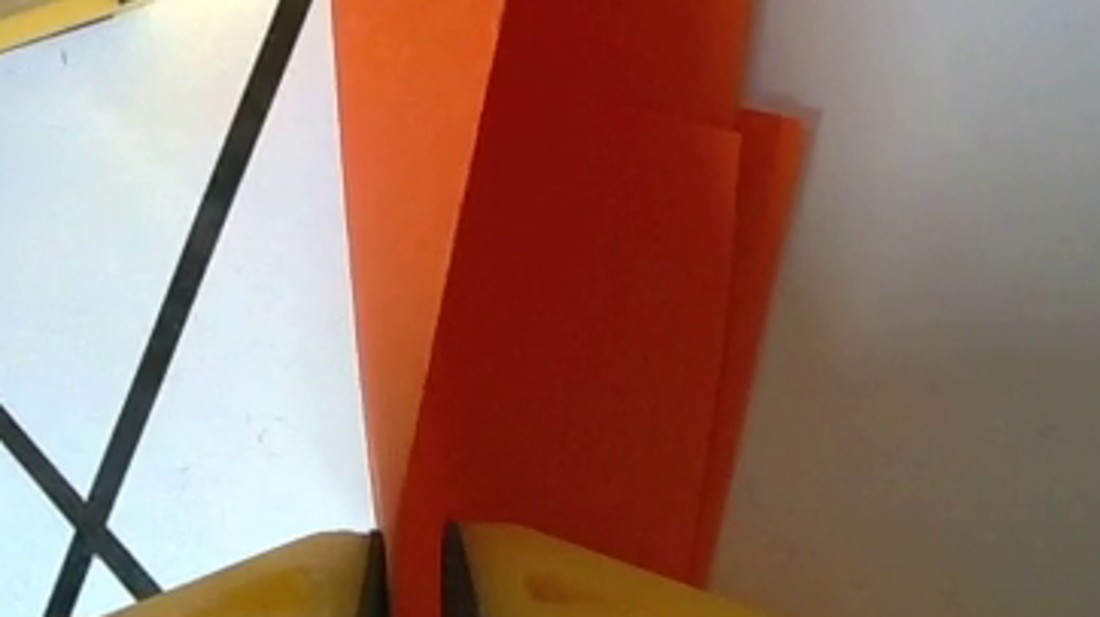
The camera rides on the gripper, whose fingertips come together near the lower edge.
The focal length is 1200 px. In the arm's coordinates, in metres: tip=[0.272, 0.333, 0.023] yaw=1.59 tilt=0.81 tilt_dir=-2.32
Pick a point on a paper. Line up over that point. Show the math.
Paper: pixel (575, 256)
Spot straight below the gripper: (457, 573)
Error right in the image ~ 0.010 m
Error up in the image ~ 0.026 m
Image right, in the arm's axes = (cos(yaw), sin(yaw)) = (cos(1.59), sin(1.59)) = (-0.019, 1.000)
Image up, in the arm's axes = (-sin(yaw), cos(yaw)) = (-1.000, -0.019)
Move = error right * image right + error up * image up = 0.010 * (-0.019, 1.000) + 0.026 * (-1.000, -0.019) = (-0.026, 0.010) m
New position = tip + move = (0.272, 0.333) + (-0.026, 0.010) = (0.246, 0.343) m
Distance to move = sqrt((-0.026)**2 + 0.010**2) = 0.028 m
Lined up to begin with (within 0.02 m)? 0.028 >= 0.02, so no
